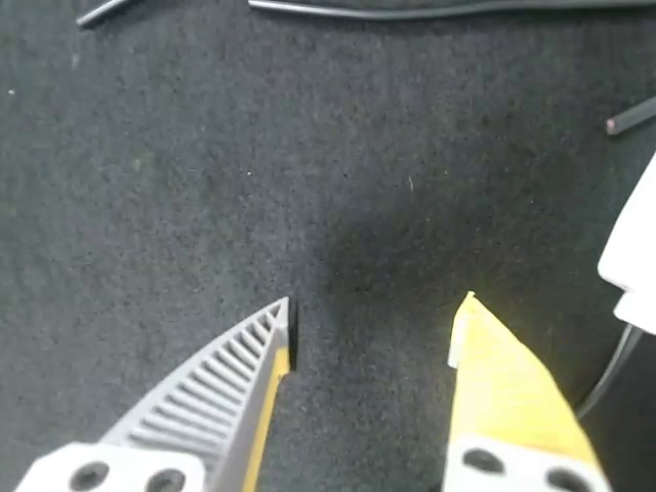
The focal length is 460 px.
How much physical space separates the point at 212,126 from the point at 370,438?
105 millimetres

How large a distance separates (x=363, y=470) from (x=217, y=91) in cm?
12.2

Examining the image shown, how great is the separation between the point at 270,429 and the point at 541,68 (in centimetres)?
13.1

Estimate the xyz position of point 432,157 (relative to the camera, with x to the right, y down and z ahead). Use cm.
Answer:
(3.2, -2.3, 13.0)

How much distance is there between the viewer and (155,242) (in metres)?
0.142

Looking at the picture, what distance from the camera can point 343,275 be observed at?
137mm

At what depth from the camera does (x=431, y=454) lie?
143 millimetres

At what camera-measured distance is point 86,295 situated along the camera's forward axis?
0.480 feet

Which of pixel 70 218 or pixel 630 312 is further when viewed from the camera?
pixel 70 218

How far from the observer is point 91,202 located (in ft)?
0.465

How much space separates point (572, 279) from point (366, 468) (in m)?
0.084

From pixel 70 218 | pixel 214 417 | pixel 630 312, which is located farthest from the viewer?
pixel 70 218

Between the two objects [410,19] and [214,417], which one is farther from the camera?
[410,19]

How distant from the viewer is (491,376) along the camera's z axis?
90 mm

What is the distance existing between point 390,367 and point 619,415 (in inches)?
2.65

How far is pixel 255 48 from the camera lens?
13.0 cm

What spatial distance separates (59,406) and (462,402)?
13.3 cm

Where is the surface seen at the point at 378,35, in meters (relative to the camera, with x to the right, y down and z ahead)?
(0.017, -0.056, 0.127)

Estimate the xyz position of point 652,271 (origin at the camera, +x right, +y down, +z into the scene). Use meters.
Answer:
(0.082, 0.008, 0.114)

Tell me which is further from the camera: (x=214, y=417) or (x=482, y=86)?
(x=482, y=86)

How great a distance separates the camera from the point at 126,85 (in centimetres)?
13.5

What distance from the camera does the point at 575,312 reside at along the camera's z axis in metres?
0.132

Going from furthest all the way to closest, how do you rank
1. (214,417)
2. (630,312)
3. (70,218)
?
(70,218) > (630,312) > (214,417)
